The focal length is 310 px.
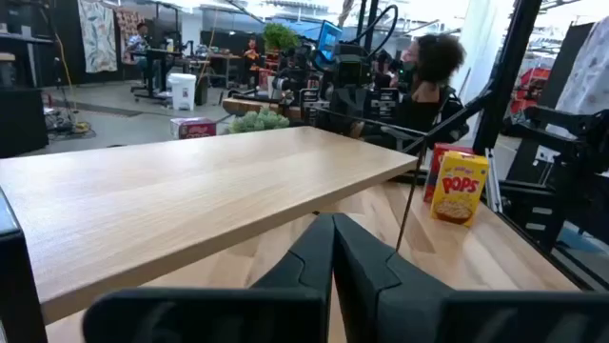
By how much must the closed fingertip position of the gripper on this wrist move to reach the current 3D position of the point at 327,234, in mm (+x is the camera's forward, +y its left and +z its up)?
(-25, 4, 2)

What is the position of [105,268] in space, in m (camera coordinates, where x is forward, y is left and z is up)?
(0.153, 0.101, -0.047)

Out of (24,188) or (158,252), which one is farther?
(24,188)

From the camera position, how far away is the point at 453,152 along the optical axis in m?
0.565

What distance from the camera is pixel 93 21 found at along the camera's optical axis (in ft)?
13.606

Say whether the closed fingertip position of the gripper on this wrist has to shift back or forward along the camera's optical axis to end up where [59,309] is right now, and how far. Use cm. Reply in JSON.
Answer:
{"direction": "forward", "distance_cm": 2.5}

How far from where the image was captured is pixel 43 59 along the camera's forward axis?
3707 mm

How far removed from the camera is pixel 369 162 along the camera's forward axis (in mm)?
375

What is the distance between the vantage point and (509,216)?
75.6 cm

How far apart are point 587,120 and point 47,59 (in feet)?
16.611

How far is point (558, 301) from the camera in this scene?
35 mm

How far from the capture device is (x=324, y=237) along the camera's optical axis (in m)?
0.083

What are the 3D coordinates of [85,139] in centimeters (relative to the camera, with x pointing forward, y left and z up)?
(311.4, 225.9, 35.2)

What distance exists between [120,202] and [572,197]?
0.865m

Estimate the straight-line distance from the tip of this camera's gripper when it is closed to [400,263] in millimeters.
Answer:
42

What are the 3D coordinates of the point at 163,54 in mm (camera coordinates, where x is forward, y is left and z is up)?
(4761, 2229, 1855)

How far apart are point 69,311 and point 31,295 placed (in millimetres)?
19

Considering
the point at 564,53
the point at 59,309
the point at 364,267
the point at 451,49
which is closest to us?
the point at 364,267

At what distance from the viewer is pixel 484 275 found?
17.15 inches

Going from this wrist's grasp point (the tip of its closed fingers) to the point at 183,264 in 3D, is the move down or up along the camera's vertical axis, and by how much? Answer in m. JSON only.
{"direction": "down", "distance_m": 0.033}

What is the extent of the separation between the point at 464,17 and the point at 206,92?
154.75 inches

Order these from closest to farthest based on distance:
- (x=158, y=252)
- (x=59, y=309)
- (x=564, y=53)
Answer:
(x=59, y=309)
(x=158, y=252)
(x=564, y=53)

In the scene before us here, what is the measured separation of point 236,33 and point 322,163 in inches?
194.82

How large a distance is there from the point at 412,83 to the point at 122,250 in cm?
162.3

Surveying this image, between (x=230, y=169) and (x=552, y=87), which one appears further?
(x=552, y=87)

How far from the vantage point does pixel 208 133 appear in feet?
1.906

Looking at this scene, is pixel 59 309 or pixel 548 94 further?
pixel 548 94
